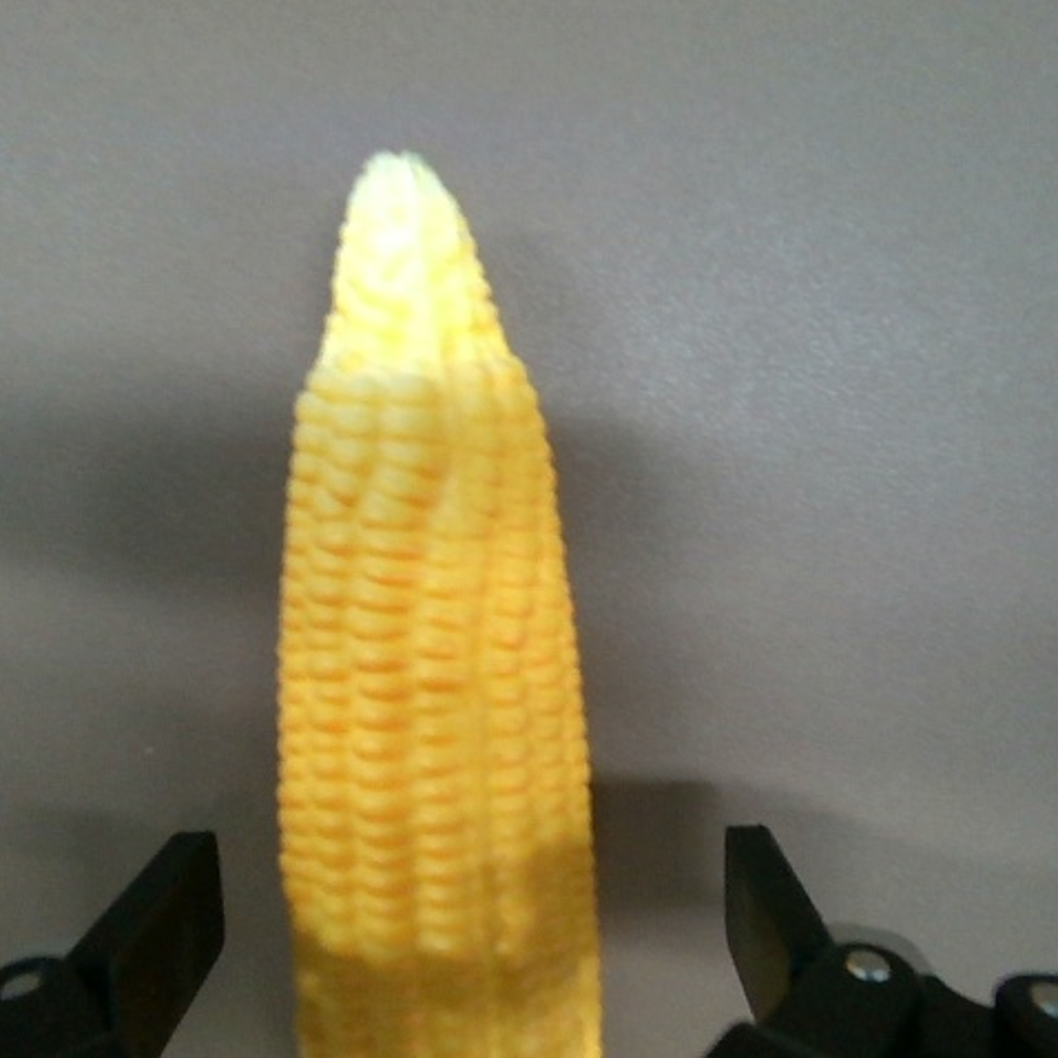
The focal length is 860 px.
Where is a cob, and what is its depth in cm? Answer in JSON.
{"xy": [428, 704], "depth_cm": 11.7}
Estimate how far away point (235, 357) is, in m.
0.145
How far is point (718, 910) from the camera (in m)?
0.158
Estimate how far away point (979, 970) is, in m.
0.159
